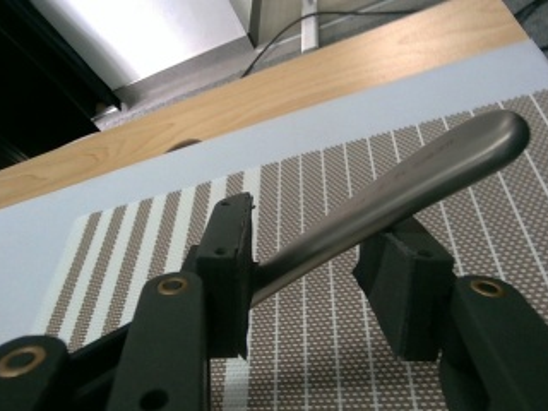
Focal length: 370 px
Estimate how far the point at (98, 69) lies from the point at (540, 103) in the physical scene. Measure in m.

2.008 meters.

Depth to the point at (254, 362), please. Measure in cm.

15.5 centimeters.

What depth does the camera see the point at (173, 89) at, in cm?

177.8 centimeters.

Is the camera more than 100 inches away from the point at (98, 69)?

No.

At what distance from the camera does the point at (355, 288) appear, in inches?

6.1 inches.

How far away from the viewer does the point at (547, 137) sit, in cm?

15.9 centimeters.

